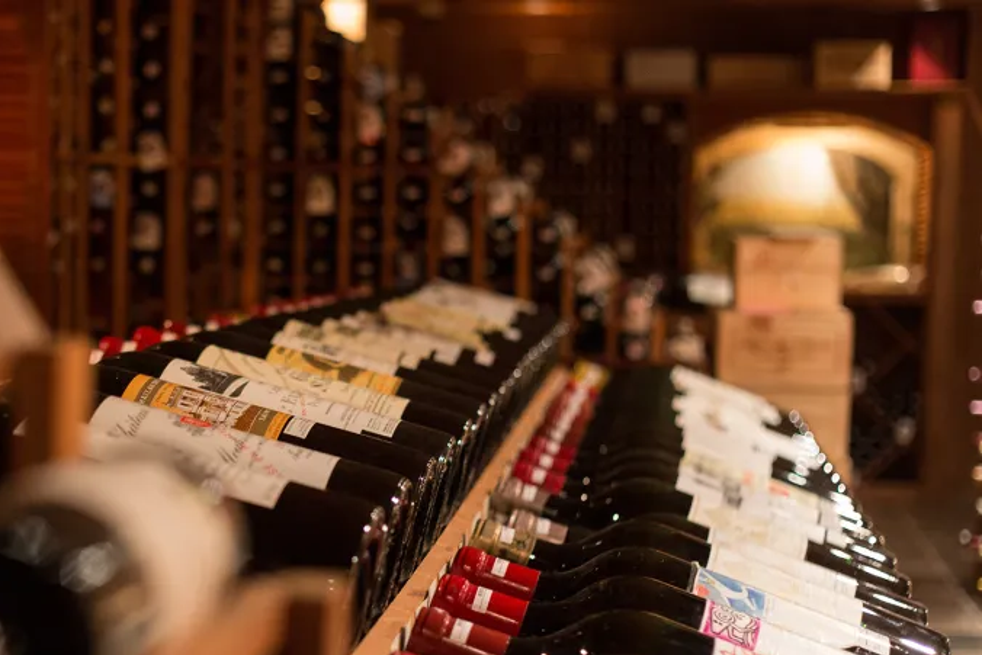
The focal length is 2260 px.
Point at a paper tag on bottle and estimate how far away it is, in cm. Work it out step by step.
Position in the image: (214, 442)
Endpoints: (95, 413), (330, 474)
Size in the image = sqrt((330 - 95)**2 + (474 - 413)**2) = 243 px
Actual size ~ 11.9 cm
Depth = focal length * actual size / size in the image = 2260 * 11.9 / 243 = 110.7 cm
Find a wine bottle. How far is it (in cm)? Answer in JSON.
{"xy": [699, 619], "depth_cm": 114.6}
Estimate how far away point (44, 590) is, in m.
0.89
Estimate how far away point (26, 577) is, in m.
0.89
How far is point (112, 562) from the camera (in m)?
0.90
